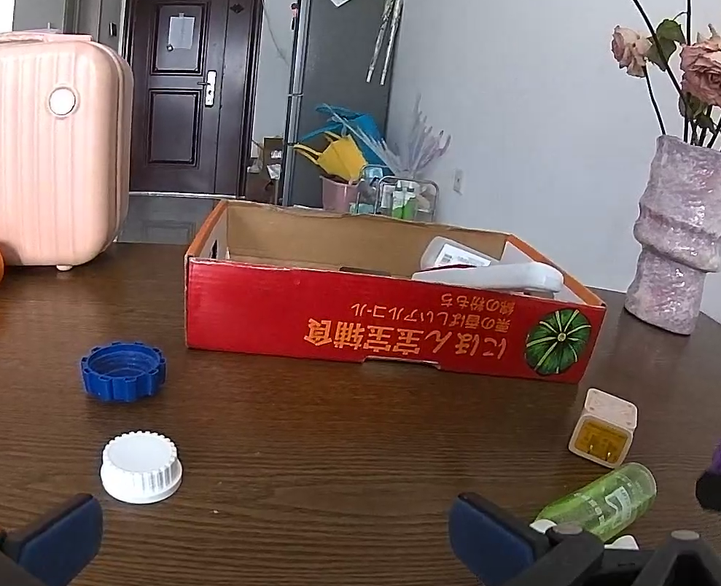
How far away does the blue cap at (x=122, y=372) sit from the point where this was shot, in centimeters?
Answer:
31.3
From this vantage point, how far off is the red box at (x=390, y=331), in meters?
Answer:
0.386
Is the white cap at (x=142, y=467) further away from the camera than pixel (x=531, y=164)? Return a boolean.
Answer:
False
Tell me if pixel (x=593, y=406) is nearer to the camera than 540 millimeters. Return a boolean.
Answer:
True
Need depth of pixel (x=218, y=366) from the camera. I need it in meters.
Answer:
0.359
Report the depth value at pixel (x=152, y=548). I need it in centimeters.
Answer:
20.1
